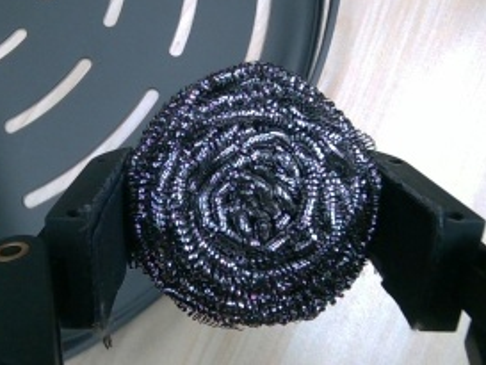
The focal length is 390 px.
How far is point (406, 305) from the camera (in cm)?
7.8
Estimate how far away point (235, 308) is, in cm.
8.1
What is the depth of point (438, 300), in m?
0.07
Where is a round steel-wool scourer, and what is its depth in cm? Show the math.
Location: (253, 173)
Opposite edges: (159, 113), (343, 289)
Apparent span = √((343 - 159)² + (289 - 113)²) = 255 px
Real span ≈ 5.6 cm
Distance from the camera = focal length × real span / apparent span = 390 × 5.6 / 255 = 8.6 cm
